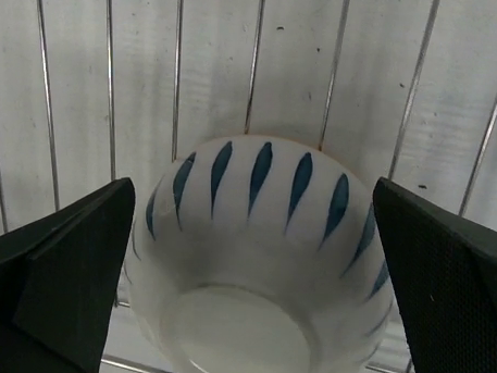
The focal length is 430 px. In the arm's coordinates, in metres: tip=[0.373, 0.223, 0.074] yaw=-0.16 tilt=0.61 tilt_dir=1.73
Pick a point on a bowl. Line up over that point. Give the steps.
Bowl: at (257, 271)
Spot straight below the gripper: (250, 177)
Error right in the picture ≈ 0.007 m
Error up in the picture ≈ -0.022 m
Picture right, in the arm's axes = (cos(yaw), sin(yaw)) = (cos(-0.16), sin(-0.16)) = (0.987, -0.159)
Picture up, in the arm's axes = (-sin(yaw), cos(yaw)) = (0.159, 0.987)
Move = error right · picture right + error up · picture up = 0.007 · (0.987, -0.159) + (-0.022) · (0.159, 0.987) = (0.003, -0.023) m
Target = tip + move = (0.373, 0.223) + (0.003, -0.023) = (0.376, 0.200) m
Length of the move = √(0.003² + (-0.023)²) = 0.023 m
Lined up before moving (within 0.02 m)? 0.023 ≥ 0.02, so no
